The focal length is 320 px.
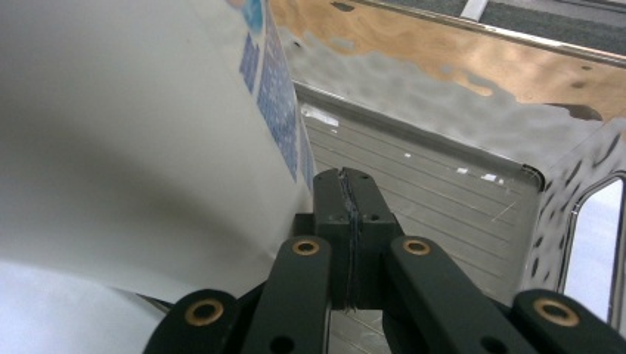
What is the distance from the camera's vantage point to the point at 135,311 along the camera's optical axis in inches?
6.44

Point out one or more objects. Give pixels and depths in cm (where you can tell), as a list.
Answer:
- white bottle (124, 148)
- metal tray (458, 183): 18.3 cm

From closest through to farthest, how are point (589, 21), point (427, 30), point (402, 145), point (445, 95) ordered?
point (427, 30) → point (445, 95) → point (402, 145) → point (589, 21)

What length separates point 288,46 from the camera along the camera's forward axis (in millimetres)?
203

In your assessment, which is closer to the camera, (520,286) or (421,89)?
(520,286)

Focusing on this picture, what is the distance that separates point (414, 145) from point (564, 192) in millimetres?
78

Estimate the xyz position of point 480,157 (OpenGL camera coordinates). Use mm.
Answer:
(100, 11, -189)

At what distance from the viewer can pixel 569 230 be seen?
0.137 metres

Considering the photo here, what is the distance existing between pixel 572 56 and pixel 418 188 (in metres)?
0.089

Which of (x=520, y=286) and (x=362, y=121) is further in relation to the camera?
(x=362, y=121)

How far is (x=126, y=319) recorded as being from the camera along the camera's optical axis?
6.38 inches

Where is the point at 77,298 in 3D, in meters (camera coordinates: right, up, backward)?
(-0.125, -0.065, -0.169)

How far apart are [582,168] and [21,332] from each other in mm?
286

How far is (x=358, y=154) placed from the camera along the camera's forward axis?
0.647 feet

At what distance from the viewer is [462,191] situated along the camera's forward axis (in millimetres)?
181

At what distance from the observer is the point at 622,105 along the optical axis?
13.1 centimetres

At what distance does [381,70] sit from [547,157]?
0.101 meters

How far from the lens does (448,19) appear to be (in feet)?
0.465
